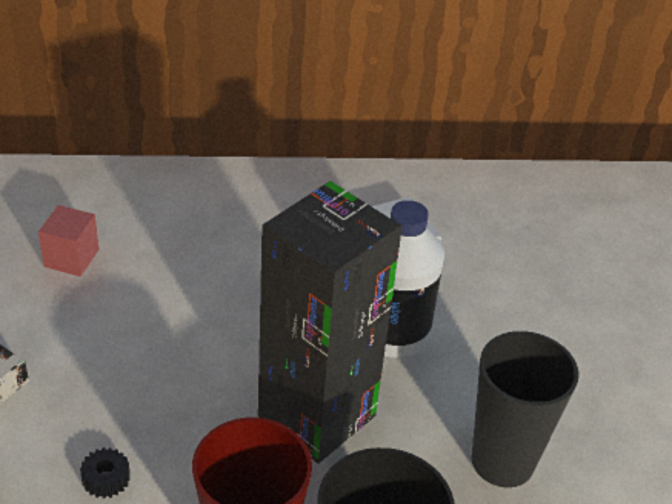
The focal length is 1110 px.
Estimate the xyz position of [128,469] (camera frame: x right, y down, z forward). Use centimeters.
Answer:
(-15.9, 16.6, 84.1)

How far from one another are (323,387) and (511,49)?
592 mm

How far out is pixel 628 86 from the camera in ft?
4.28

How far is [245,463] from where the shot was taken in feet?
2.57

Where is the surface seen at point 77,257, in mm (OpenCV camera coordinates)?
(-233, 5, 993)

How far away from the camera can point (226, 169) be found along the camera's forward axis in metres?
1.14

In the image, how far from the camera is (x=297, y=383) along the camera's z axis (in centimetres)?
83.4

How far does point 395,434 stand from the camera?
90.2cm

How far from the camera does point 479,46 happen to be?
1.25m

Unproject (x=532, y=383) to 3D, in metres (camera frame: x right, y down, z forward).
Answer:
(0.151, 0.101, 0.861)

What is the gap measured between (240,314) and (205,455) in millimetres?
253

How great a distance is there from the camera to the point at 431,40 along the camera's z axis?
49.03 inches

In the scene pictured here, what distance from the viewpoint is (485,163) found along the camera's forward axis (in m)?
1.17

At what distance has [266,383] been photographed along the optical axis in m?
0.87
